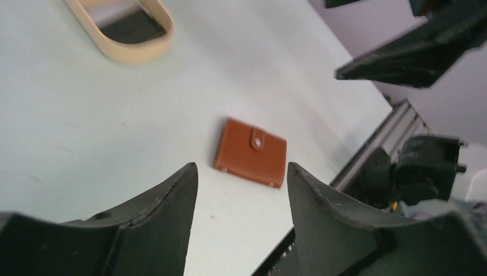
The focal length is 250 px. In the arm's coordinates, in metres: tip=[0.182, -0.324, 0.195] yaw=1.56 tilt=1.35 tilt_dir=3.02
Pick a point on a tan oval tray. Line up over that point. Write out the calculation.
Tan oval tray: at (140, 52)
Spot straight below the gripper: (180, 213)
Error right in the image ≈ -0.080 m
Error up in the image ≈ 0.197 m
Image right, in the arm's axes = (cos(yaw), sin(yaw)) = (cos(1.56), sin(1.56)) = (0.011, 1.000)
Image up, in the arm's axes = (-sin(yaw), cos(yaw)) = (-1.000, 0.011)
Move = error right × image right + error up × image up = -0.080 × (0.011, 1.000) + 0.197 × (-1.000, 0.011) = (-0.198, -0.078) m
Target = tip + move = (0.182, -0.324) + (-0.198, -0.078) = (-0.016, -0.402) m
Length of the move = √((-0.198)² + (-0.078)²) = 0.213 m
Lined up before the move (within 0.02 m)? 0.213 ≥ 0.02, so no
